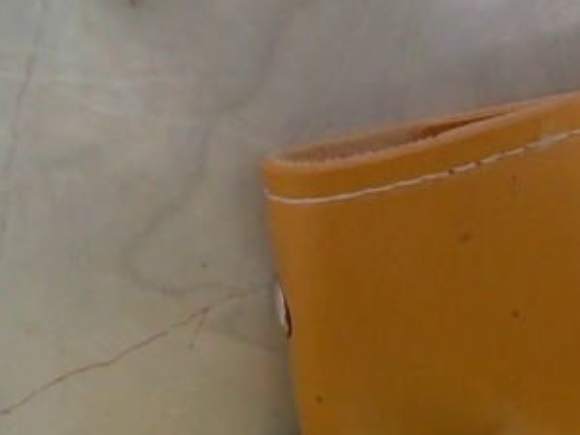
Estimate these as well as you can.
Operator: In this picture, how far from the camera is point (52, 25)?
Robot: 6.9cm
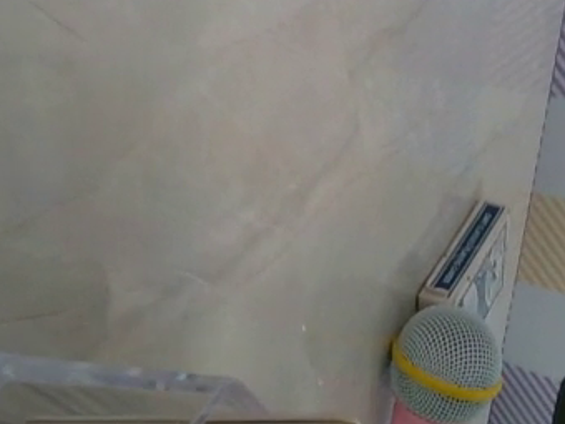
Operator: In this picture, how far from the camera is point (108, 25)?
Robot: 13.5cm
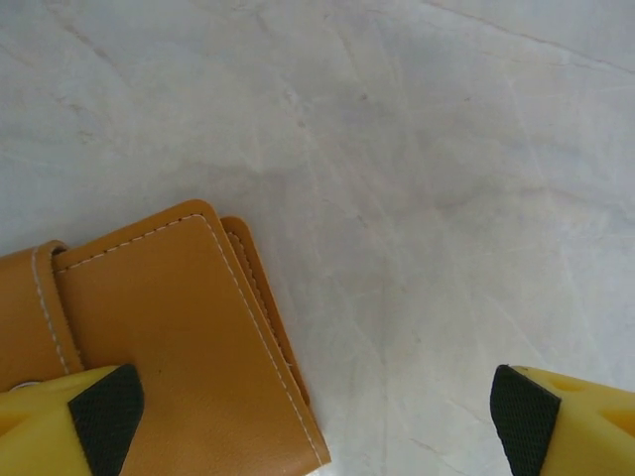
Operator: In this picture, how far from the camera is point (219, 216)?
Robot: 10.3cm
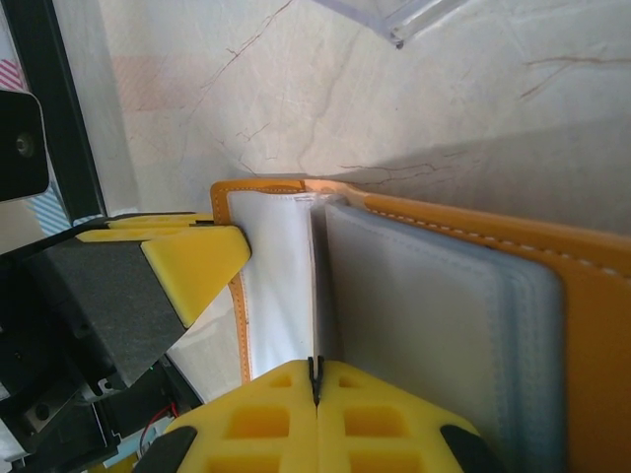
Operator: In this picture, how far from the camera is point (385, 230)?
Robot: 9.0cm
